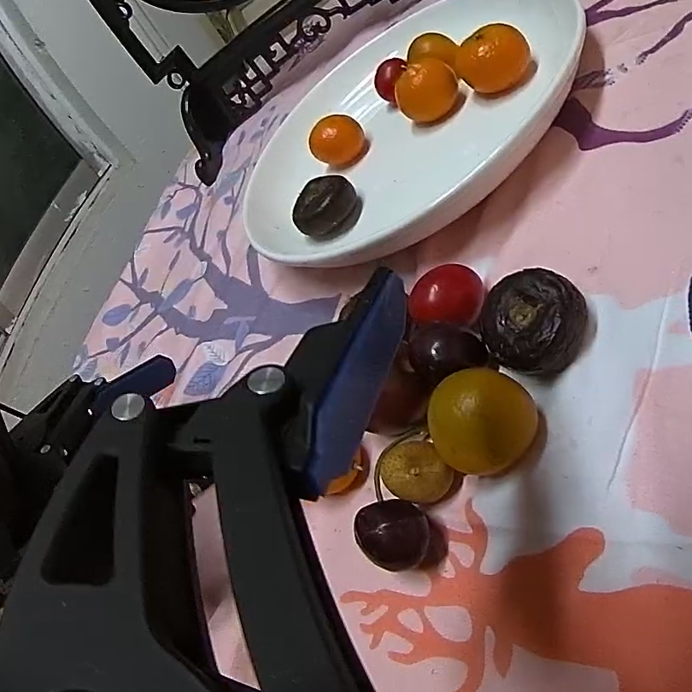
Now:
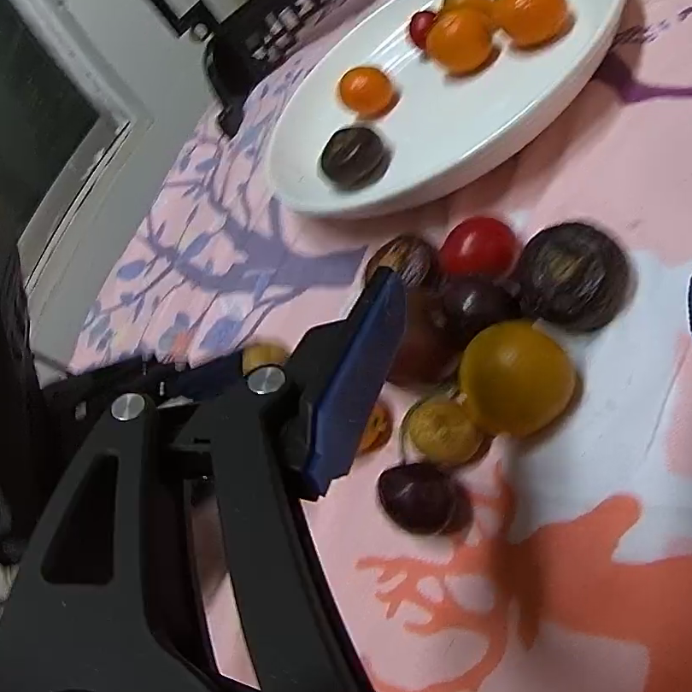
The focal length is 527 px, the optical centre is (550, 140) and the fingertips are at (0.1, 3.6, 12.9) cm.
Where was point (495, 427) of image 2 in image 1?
[466, 466]
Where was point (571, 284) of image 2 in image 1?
[530, 330]
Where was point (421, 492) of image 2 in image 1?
[397, 528]
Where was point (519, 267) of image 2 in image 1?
[483, 314]
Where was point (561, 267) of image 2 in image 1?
[522, 314]
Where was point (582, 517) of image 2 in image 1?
[549, 550]
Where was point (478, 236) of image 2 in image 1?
[444, 284]
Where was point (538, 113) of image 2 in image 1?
[501, 160]
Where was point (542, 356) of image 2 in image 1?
[507, 398]
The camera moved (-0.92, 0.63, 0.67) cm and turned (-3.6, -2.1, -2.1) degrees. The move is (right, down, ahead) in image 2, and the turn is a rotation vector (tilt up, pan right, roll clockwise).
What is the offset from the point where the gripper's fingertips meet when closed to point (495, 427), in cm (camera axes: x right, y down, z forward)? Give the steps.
Same point in image 1: (466, 466)
Lens distortion: too large to triangulate
Depth ≈ 14.6 cm
Right of the camera ≈ -1.7 cm
Down from the camera ≈ 8.9 cm
From the fingertips = (right, down, depth) - fingertips = (-1.7, 8.9, 14.6) - (0.1, 3.6, 12.9) = (-1.8, 5.3, 1.7) cm
Would closing now pinch that exact spot? no
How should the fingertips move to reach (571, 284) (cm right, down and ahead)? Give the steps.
Same point in image 1: (530, 330)
Lens distortion: small
Corrected for the turn = (530, 330) rotated by (3.6, 2.1, 2.1) degrees = (543, 293)
Parallax in x = 543 - 571 = -28 px
Pixels from centre = 543 - 550 = -7 px
Depth = (focal length * move right - pixels from centre * move ahead) / parallax = (527 * (-0.92) - (-7) * 0.67) / (-28) = (-484.84 - (-4.69)) / (-28) = -480.15 / (-28) = 17.1 cm
Right of the camera = (x - centre x) * depth / focal length = (571 - 550) * 17.1 / 527 = 0.7 cm
Down from the camera = (y - centre y) * depth / focal length = (284 - 140) * 17.1 / 527 = 4.7 cm
From the fingertips = (right, down, depth) - fingertips = (0.7, 4.7, 17.1) - (0.1, 3.6, 12.9) = (0.6, 1.1, 4.2) cm
Would closing now pinch that exact spot? no
